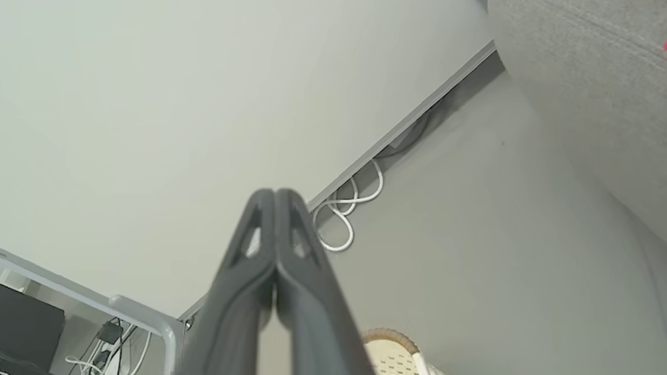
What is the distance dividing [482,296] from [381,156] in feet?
1.280

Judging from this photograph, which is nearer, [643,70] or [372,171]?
[643,70]

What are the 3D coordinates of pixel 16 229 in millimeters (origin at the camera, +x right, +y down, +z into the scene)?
(-618, 84, 759)

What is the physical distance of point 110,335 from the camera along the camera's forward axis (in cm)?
132.3

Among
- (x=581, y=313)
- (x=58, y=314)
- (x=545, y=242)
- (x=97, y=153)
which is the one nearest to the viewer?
(x=581, y=313)

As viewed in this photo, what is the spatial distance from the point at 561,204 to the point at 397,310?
27.9 centimetres

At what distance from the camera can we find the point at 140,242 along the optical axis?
0.837 meters

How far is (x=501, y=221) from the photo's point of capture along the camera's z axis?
0.651m

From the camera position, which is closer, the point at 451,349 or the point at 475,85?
the point at 451,349

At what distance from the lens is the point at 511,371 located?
53.4 centimetres

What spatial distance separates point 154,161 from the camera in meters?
0.737

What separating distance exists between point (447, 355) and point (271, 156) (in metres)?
0.431

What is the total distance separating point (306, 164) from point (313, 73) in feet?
0.589

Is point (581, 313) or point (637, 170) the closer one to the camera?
point (637, 170)

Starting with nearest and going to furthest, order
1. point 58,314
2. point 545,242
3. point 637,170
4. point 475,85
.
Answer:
point 637,170
point 545,242
point 475,85
point 58,314

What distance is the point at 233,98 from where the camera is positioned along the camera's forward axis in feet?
2.297

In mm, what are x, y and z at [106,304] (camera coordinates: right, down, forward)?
(-516, 269, 919)

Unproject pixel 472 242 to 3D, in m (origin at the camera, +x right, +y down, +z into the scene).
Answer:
(0.203, 0.082, 0.663)

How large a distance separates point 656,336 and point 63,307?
243.6 centimetres

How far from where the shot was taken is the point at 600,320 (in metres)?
0.501

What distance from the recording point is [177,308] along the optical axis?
0.976 m

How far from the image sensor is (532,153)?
0.677 m

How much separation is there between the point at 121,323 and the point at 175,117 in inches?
38.30
